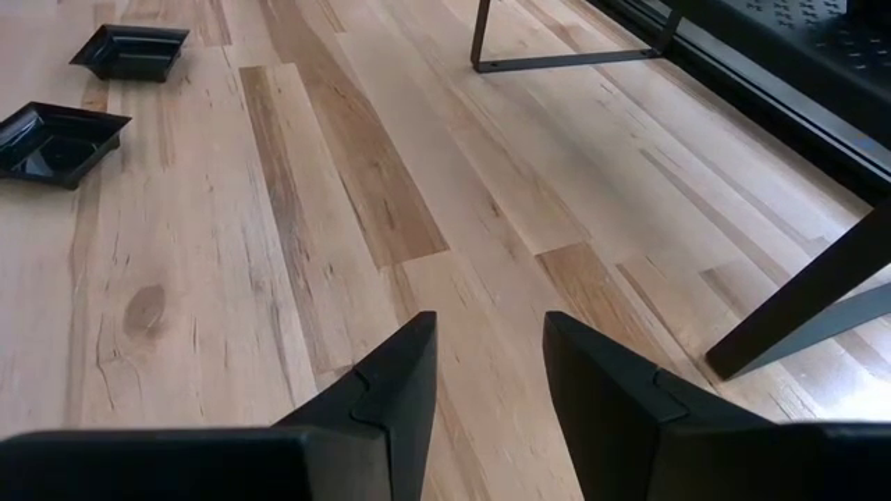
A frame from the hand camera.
Question: vertical distance from gripper axis to the small square plate at (x=57, y=138) (tool frame)? No need to be exact.
Answer: 3cm up.

Question: Find the left/right offset of the small square plate at (x=57, y=138) relative to the tips of the gripper. No need to be exact.
Answer: 25cm to the left.

Question: would 40cm of forward travel leave the gripper short of the small square plate at (x=57, y=138)
Yes or no?
Answer: No.

